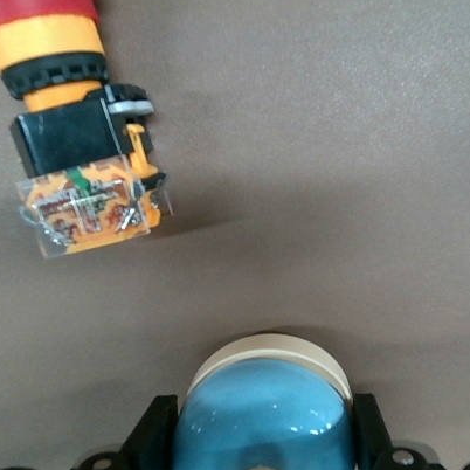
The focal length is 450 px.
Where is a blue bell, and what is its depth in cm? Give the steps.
Position in the image: (263, 444)
Edge pixels: (175, 430), (352, 430)
Size in pixels = 352 - 175 = 177 px
True size ≈ 5.3 cm
Distance = focal length * true size / size in pixels = 450 * 5.3 / 177 = 13.5 cm
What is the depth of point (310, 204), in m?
0.155
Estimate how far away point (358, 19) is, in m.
0.143
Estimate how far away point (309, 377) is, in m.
0.137
